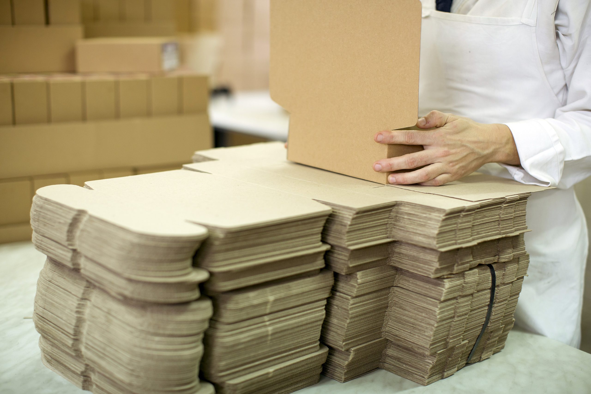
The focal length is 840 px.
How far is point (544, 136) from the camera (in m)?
1.702
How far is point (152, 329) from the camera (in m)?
1.409
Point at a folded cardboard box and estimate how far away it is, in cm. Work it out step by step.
Position in the image: (128, 55)
Opposite edges: (75, 55), (178, 54)
Apparent span = sqrt((178 - 75)**2 + (55 - 54)**2) = 103 px
Physical span ~ 30.0 cm
Depth = focal length * physical span / apparent span = 840 * 30.0 / 103 = 244.7 cm
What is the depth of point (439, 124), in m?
1.692
